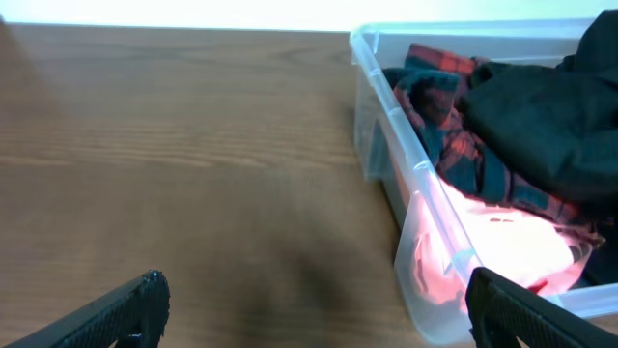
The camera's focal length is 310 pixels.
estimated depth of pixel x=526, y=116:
21.7 cm
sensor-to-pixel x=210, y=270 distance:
27.5 cm
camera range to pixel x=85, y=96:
43.4 cm
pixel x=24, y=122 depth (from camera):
39.5 cm
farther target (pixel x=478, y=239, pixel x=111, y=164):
pixel x=111, y=164
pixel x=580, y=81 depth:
24.2 cm
